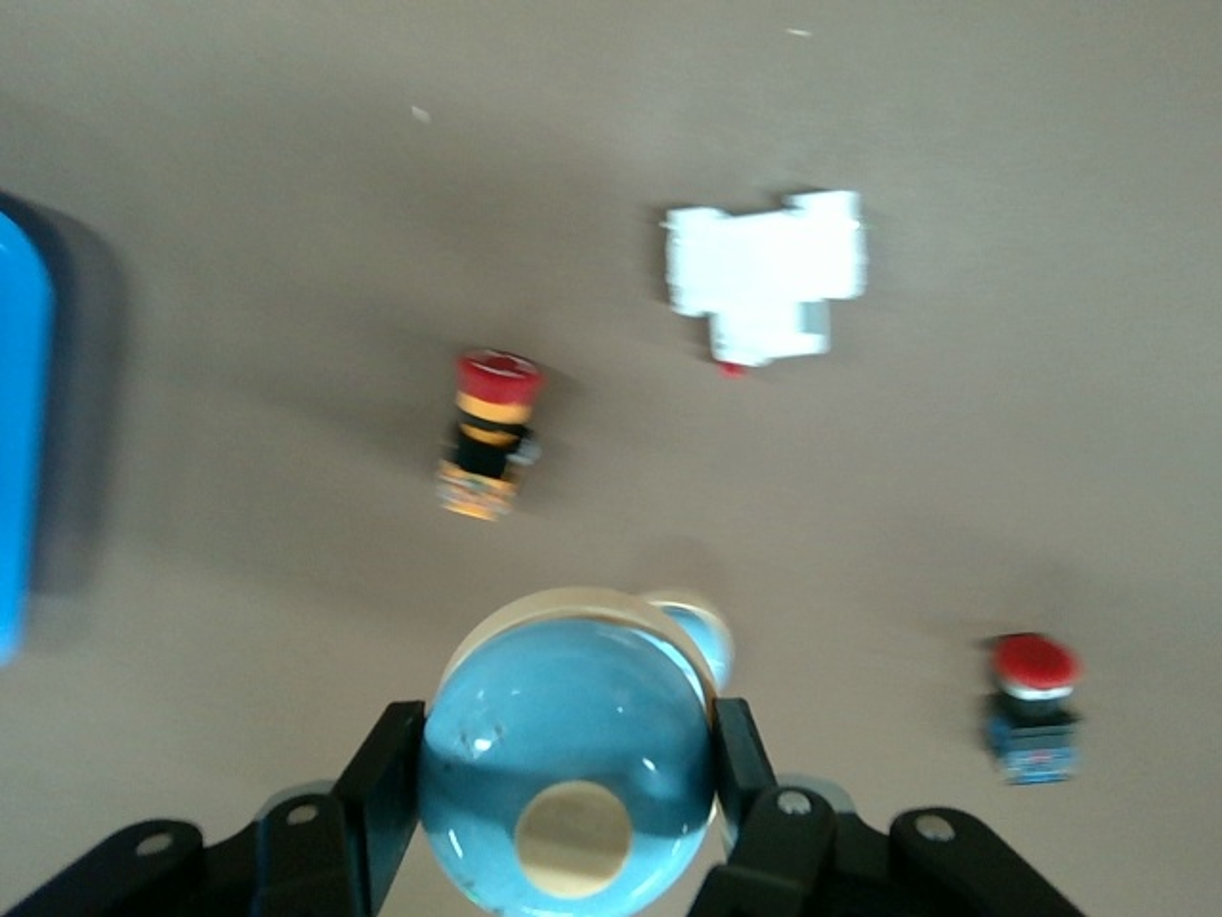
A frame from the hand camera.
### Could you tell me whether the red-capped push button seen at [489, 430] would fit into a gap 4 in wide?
yes

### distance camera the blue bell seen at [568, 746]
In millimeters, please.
129

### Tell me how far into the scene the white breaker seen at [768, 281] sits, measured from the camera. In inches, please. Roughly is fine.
12

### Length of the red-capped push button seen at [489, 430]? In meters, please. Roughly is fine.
0.08

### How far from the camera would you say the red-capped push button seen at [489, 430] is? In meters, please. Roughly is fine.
0.35

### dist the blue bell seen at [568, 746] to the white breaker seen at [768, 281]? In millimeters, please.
233

